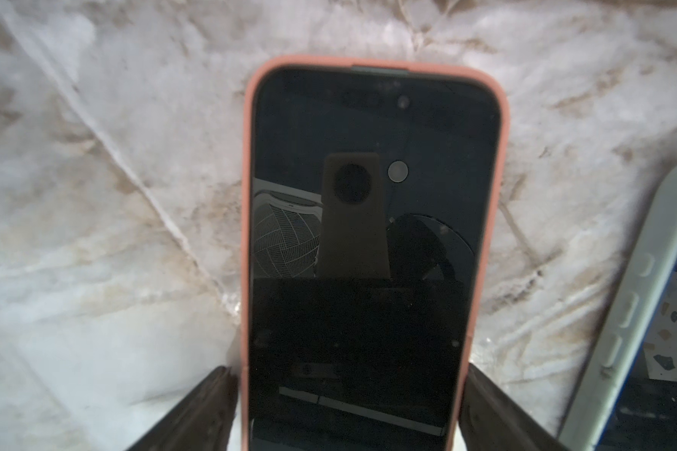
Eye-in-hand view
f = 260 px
- Before approaching the phone at column 375, row 141, how far must I move horizontally and vertically to be lined up? Reply in plain English.
- In its own frame, the gripper should go toward the phone at column 375, row 141 by 0.009 m to the right and 0.077 m up.
- remaining fingertip advance to the phone at column 375, row 141? Reply in plain English.
- In the pointing direction, the distance still to close between the jaws and the phone at column 375, row 141 is 0.012 m.
